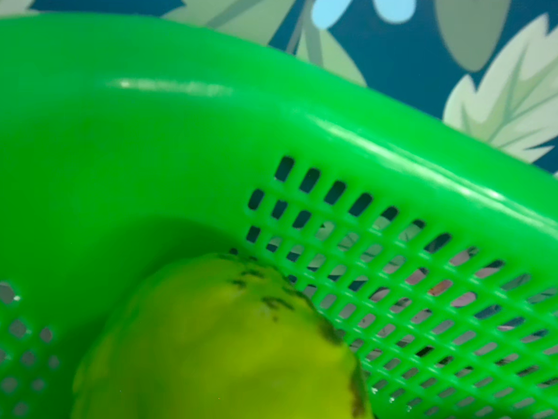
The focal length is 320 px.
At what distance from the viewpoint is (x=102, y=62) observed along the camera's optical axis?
6.4 centimetres

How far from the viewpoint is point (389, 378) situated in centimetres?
11.8

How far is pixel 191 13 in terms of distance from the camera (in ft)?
0.31

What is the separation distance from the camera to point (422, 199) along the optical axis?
0.273 feet

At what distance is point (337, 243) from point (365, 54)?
2.19 inches

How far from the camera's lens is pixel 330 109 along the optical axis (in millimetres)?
78

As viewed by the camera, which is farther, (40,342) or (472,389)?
(472,389)

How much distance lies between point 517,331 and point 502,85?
0.236ft

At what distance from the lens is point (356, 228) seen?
9.1 centimetres

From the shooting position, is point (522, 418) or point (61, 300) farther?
point (522, 418)

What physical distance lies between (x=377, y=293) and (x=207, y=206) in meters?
0.06

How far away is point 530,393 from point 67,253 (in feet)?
0.50

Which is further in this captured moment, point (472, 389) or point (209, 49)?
point (472, 389)

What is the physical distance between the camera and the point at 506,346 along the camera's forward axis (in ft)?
0.34

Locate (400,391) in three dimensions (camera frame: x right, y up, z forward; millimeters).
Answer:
(45, -66, 124)

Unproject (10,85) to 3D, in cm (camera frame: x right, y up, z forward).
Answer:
(-5.4, 2.3, 5.7)

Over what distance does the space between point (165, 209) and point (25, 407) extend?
8.1 centimetres

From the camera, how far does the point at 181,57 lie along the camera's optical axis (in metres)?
0.07

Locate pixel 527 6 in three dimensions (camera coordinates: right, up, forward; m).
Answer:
(0.066, 0.051, 0.103)

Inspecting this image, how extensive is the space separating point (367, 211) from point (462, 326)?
47 mm

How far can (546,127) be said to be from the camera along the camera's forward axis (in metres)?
0.13
